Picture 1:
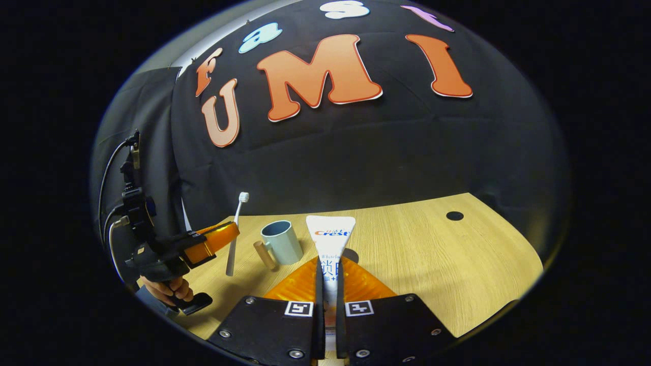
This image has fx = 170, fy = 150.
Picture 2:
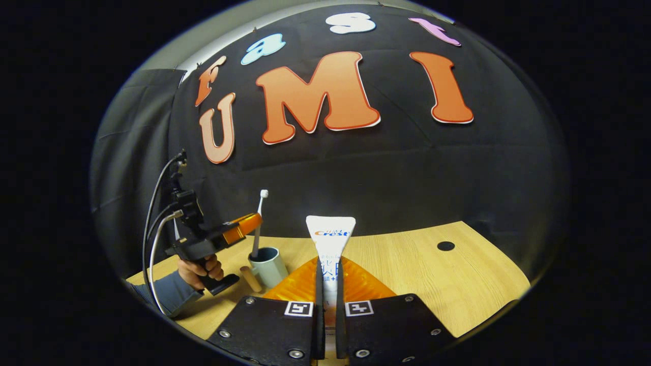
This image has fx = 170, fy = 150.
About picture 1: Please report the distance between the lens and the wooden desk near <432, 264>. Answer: 209 millimeters
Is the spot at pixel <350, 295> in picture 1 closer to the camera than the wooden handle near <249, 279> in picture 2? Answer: yes
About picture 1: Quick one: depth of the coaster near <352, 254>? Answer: 310 millimeters
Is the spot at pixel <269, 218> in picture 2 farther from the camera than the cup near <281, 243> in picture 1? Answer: yes
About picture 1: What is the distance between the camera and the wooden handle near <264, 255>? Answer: 272 millimeters
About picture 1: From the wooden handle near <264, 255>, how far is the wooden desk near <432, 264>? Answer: 310 millimeters
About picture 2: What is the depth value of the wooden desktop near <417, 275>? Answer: 245 millimeters
